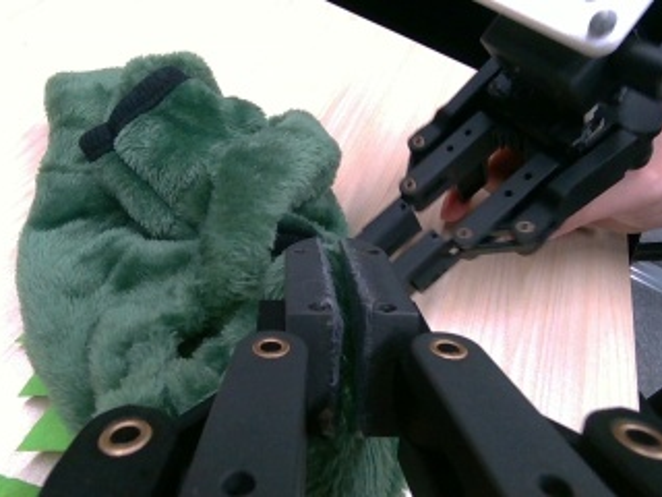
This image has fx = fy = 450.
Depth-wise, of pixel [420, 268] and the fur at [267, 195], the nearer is the fur at [267, 195].
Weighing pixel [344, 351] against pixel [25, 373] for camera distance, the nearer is pixel [344, 351].
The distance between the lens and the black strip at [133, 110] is 17.3 cm.
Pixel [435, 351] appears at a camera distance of 7.4 cm.
